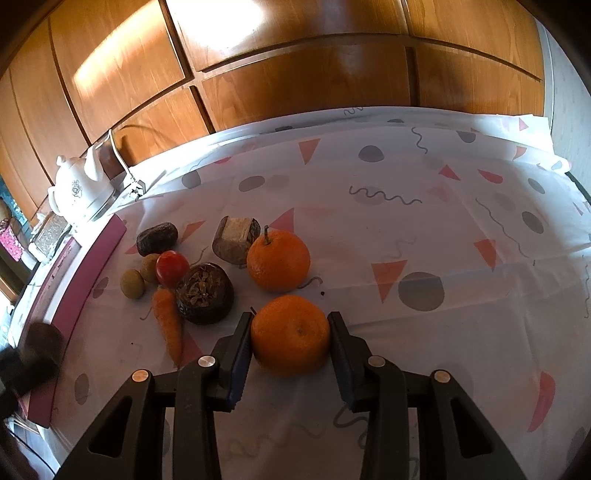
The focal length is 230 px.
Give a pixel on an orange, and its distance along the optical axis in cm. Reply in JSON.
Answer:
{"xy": [291, 335], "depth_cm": 9.6}

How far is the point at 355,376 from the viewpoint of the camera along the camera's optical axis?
2.85 inches

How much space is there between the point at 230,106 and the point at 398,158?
1.021ft

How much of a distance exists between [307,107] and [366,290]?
347mm

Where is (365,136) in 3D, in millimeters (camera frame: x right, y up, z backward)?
(86, 139, -224)

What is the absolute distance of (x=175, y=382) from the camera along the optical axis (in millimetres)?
68

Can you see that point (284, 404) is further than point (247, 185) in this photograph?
No

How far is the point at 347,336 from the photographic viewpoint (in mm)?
97

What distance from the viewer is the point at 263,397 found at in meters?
0.100

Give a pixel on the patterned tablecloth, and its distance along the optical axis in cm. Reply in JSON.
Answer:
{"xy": [425, 229], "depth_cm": 14.9}

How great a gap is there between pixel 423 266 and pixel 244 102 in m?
0.388

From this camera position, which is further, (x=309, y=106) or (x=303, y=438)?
(x=309, y=106)

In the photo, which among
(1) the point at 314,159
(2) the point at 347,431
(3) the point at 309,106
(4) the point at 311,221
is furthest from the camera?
(3) the point at 309,106

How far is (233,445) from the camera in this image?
3.26 inches

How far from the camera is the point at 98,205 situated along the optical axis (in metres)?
0.363

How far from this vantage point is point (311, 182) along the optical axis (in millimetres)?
221

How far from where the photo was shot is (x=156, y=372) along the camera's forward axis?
118 mm

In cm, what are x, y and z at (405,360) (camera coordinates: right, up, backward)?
(5.8, -5.2, -9.6)

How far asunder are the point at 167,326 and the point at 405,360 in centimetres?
14.3
